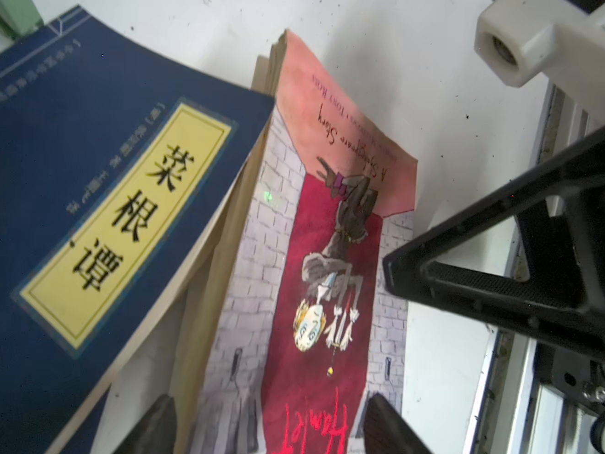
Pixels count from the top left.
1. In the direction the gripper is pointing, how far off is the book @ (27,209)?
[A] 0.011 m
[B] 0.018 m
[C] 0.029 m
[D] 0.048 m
D
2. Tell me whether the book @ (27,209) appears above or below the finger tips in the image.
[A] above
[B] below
A
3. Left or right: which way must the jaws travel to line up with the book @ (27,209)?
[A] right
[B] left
B
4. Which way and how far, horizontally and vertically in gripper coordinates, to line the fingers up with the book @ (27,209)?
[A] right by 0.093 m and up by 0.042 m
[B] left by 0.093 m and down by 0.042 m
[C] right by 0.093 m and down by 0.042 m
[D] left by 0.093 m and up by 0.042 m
D
